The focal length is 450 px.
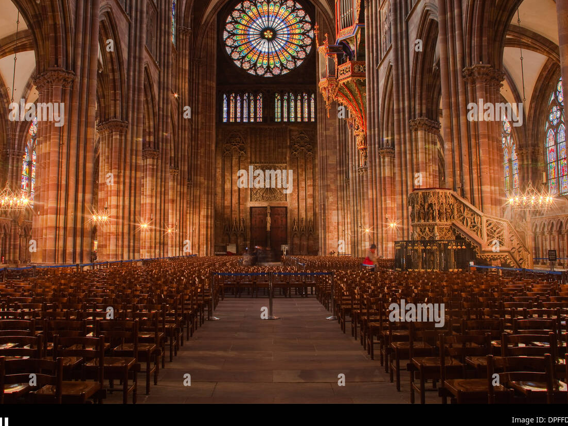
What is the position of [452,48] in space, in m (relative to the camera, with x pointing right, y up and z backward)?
(6.28, 6.14, -17.10)

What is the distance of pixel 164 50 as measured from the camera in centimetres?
3032

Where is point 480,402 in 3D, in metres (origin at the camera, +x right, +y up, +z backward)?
(1.47, -1.42, -3.50)

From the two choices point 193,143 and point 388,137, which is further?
point 193,143

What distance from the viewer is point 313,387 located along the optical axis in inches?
193

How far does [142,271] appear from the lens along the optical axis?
13.8m

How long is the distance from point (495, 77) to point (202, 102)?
3306 centimetres

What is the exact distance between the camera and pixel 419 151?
22.4 metres

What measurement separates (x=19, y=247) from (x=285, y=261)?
1876 cm

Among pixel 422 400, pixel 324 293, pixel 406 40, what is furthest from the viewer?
pixel 406 40

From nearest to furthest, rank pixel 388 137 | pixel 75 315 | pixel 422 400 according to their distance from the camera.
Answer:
pixel 422 400
pixel 75 315
pixel 388 137

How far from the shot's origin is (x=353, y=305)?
7.88 m

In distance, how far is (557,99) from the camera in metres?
30.4

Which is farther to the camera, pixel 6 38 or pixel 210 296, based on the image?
pixel 6 38

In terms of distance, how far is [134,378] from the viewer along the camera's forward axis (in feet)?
13.8

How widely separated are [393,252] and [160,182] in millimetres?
15405

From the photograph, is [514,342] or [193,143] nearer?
[514,342]

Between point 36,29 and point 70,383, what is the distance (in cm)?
1685

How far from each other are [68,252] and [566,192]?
28.5 meters

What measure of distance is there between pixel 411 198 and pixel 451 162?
8.12ft

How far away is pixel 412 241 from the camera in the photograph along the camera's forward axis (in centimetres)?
1561

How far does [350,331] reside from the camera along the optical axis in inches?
332

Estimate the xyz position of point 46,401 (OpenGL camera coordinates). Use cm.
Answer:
(-166, -132, -313)
